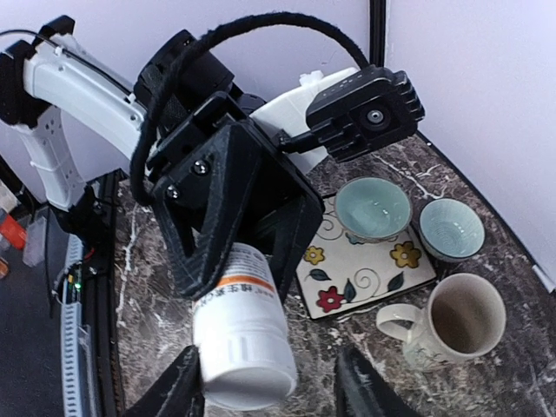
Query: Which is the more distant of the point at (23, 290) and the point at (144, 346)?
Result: the point at (23, 290)
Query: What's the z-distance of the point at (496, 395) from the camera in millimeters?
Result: about 273 mm
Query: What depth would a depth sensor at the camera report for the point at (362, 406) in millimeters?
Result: about 64 mm
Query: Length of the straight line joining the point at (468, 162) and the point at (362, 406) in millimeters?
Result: about 621 mm
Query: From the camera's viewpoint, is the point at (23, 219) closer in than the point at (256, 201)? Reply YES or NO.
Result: NO
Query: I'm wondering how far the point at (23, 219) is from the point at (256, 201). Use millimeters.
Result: about 822 mm
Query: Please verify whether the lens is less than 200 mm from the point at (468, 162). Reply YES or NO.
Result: NO
